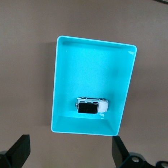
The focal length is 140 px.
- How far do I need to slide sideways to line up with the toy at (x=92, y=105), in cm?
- Right by 5.2 cm.
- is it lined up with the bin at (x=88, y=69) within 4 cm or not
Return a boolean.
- False
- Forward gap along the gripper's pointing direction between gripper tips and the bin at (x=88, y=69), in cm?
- Approximately 33.9 cm.
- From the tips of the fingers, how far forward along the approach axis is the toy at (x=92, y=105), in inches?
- Approximately 13.1 in.
